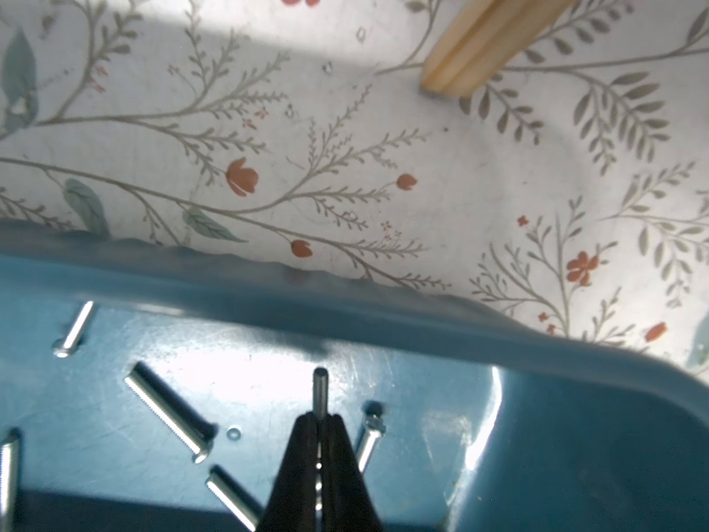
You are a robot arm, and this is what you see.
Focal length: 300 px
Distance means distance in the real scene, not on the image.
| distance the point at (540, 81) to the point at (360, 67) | 6.4 centimetres |
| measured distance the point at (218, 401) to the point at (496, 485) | 12.3 centimetres |
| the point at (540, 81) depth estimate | 11.2 centimetres |
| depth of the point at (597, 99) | 11.7 centimetres |
